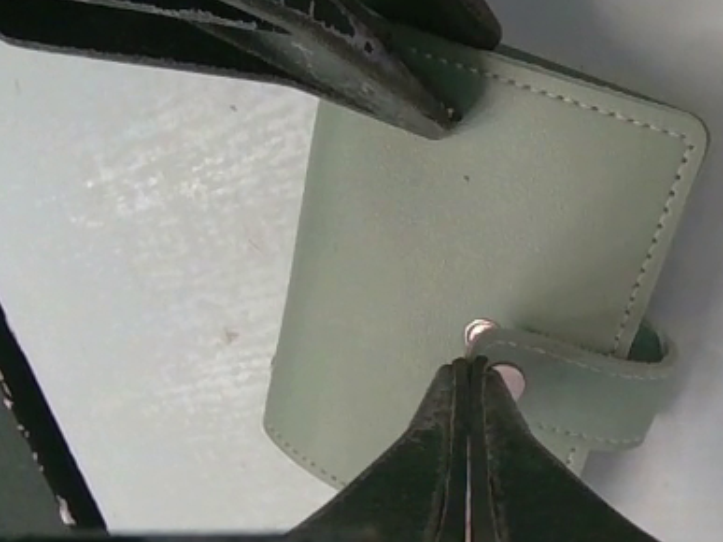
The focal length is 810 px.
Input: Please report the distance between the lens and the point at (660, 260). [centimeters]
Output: ~13.4 cm
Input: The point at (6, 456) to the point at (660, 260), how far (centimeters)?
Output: ~24.2 cm
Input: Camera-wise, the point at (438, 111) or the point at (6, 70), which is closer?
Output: The point at (438, 111)
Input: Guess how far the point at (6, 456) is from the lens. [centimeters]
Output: ~29.2 cm
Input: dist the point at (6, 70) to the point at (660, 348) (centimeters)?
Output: ~18.4 cm
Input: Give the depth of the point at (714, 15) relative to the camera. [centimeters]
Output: ~13.2 cm
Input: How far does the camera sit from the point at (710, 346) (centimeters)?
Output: ~15.1 cm
